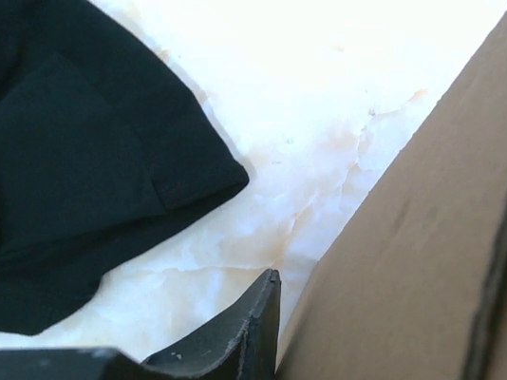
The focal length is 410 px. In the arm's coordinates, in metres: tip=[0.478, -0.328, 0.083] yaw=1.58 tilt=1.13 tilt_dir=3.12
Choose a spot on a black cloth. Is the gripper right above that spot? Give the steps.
Black cloth: pixel (70, 161)
Spot straight below the gripper: (306, 296)
Offset right in the image ≈ -0.116 m
Offset up in the image ≈ 0.062 m
Image right, in the arm's axes = (cos(yaw), sin(yaw)) = (cos(1.58), sin(1.58)) = (-0.009, 1.000)
Image up, in the arm's axes = (-sin(yaw), cos(yaw)) = (-1.000, -0.009)
Move = offset right × image right + offset up × image up = -0.116 × (-0.009, 1.000) + 0.062 × (-1.000, -0.009) = (-0.061, -0.117) m
Target = tip + move = (0.478, -0.328) + (-0.061, -0.117) = (0.417, -0.445) m
Distance to move = √((-0.061)² + (-0.117)²) = 0.132 m
Lined up (within 0.02 m)? 0.132 ≥ 0.02, so no
